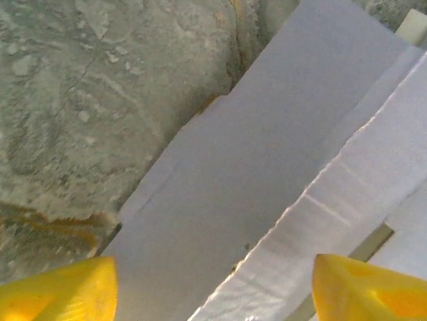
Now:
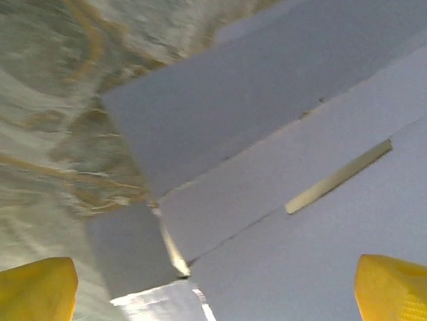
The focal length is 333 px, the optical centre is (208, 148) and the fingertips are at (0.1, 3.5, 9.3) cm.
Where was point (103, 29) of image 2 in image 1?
[89, 224]
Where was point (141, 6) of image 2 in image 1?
[107, 191]
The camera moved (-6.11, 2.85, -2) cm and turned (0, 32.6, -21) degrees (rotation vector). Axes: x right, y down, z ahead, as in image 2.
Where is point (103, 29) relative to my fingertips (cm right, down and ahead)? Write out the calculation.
Same point in image 1: (89, 224)
Lens distortion: small
With the camera's turn undone = (89, 224) rotated by (0, -32.6, 21) degrees = (-256, 144)
Shift in x = -256 - 103 = -359 px
Pixels from centre = -256 - 208 = -464 px
Depth = (focal length * move right - pixels from centre * move ahead) / shift = (333 * (-6.11) - (-464) * (-2)) / (-359) = (-2034.63 - 928) / (-359) = -2962.63 / (-359) = 8.3 cm
Right of the camera = (x - centre x) * depth / focal length = (103 - 208) * 8.3 / 333 = -2.6 cm
Down from the camera = (y - centre y) * depth / focal length = (29 - 148) * 8.3 / 333 = -3.0 cm
From the fingertips = (right, down, depth) - fingertips = (-2.6, -3.0, 8.3) - (0.1, 3.5, 9.3) = (-2.7, -6.5, -1.0) cm
Would the fingertips close on that exact spot? no
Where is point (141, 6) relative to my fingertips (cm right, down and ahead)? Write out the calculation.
Same point in image 1: (107, 191)
Lens distortion: small
With the camera's turn undone = (107, 191) rotated by (0, -32.6, 21) degrees = (-192, 107)
Shift in x = -192 - 141 = -333 px
Pixels from centre = -192 - 208 = -400 px
Depth = (focal length * move right - pixels from centre * move ahead) / shift = (333 * (-6.11) - (-400) * (-2)) / (-333) = (-2034.63 - 800) / (-333) = -2834.63 / (-333) = 8.5 cm
Right of the camera = (x - centre x) * depth / focal length = (141 - 208) * 8.5 / 333 = -1.7 cm
Down from the camera = (y - centre y) * depth / focal length = (6 - 148) * 8.5 / 333 = -3.6 cm
From the fingertips = (right, down, depth) - fingertips = (-1.7, -3.6, 8.5) - (0.1, 3.5, 9.3) = (-1.8, -7.1, -0.8) cm
Would the fingertips close on that exact spot? no
